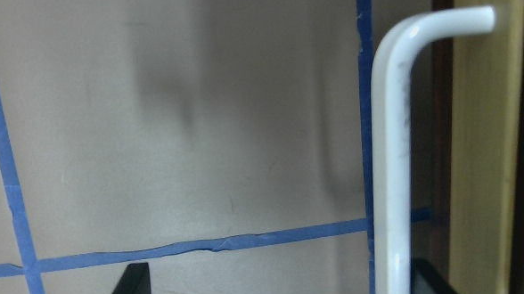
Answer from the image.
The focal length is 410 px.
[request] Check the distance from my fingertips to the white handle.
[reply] roughly 0.101 m
